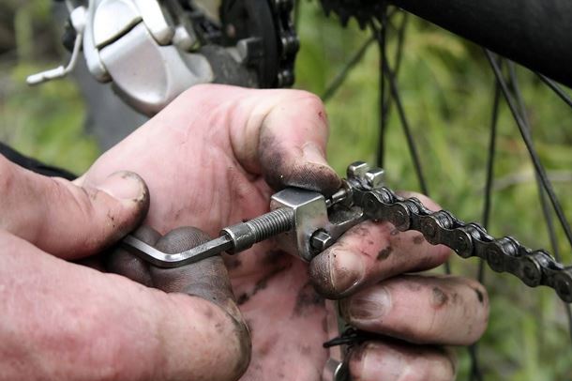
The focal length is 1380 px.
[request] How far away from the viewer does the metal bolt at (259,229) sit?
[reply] Roughly 16.7 inches.
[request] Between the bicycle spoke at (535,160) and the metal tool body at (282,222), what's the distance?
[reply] Roughly 3.9 inches.
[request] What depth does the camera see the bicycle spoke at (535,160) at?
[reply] Roughly 18.6 inches.
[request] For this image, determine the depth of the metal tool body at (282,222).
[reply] Roughly 16.9 inches.
